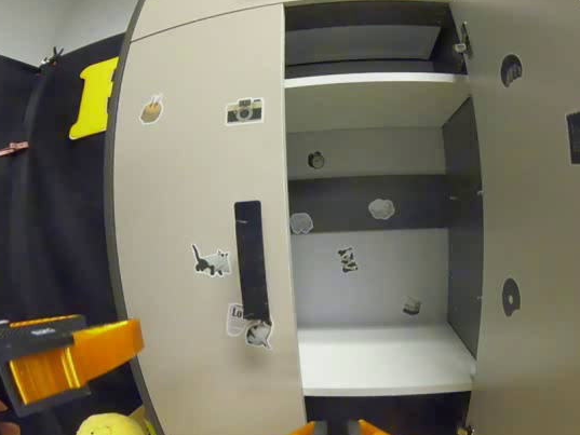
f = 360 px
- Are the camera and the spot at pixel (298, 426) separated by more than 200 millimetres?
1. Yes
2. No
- 1.
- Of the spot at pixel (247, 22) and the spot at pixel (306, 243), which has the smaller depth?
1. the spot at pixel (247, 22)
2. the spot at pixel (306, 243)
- 1.
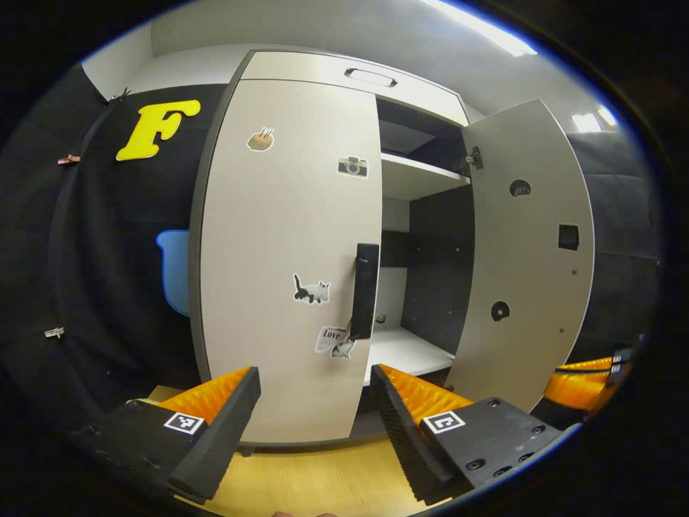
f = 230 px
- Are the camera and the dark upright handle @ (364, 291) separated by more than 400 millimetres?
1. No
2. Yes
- 1.
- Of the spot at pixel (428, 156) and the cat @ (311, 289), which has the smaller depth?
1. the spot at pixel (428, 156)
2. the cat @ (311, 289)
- 2.
